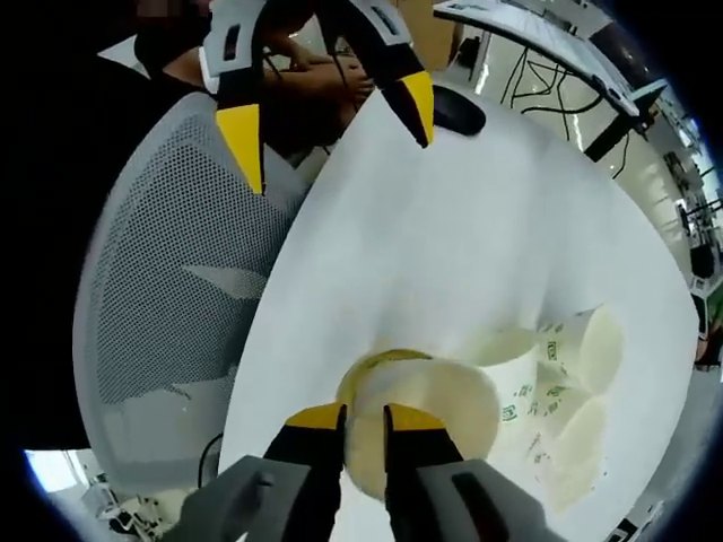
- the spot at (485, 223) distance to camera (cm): 21.7
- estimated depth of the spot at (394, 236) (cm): 22.4
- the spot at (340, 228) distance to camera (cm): 23.0
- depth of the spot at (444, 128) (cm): 23.3
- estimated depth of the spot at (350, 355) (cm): 21.6
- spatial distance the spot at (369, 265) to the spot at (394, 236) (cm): 3.7
